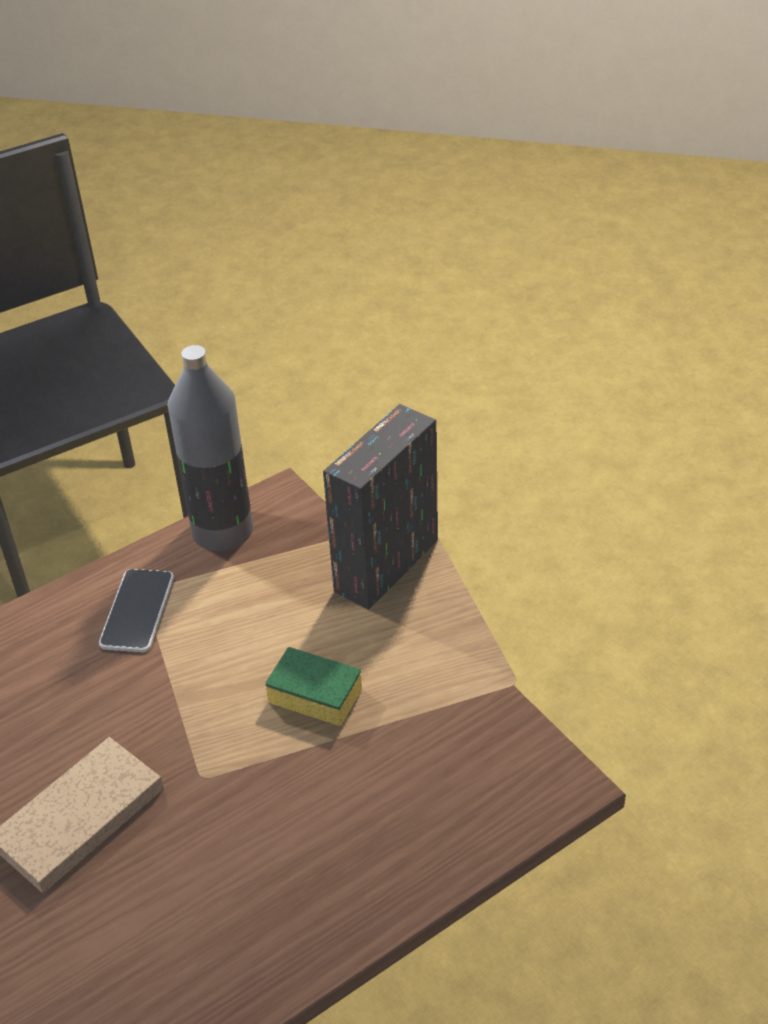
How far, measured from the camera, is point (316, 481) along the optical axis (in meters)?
3.161

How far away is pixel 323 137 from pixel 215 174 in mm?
397

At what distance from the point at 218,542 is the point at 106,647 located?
22.3 cm

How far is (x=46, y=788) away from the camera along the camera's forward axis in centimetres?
157.9

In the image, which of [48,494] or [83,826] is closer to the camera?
[83,826]

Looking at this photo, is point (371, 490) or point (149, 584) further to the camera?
point (149, 584)

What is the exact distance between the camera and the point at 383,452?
1.697 meters

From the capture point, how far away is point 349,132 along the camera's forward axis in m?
4.400

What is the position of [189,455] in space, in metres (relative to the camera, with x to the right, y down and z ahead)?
(-0.256, -0.074, 1.777)

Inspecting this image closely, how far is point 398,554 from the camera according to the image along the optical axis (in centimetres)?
180.6

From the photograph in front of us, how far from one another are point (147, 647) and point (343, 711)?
0.286m

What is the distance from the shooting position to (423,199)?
4.075 meters

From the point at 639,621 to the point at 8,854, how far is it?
5.287ft

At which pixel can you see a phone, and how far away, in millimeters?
(136, 610), 1803 millimeters

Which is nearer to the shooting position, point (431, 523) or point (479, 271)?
point (431, 523)

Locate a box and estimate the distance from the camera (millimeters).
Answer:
[382, 505], 1713 millimeters

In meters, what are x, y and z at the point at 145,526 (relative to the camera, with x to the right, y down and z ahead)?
(-0.542, 0.033, 3.071)

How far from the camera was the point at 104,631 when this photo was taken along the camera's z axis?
177.8 centimetres

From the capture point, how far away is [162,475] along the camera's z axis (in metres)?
3.197
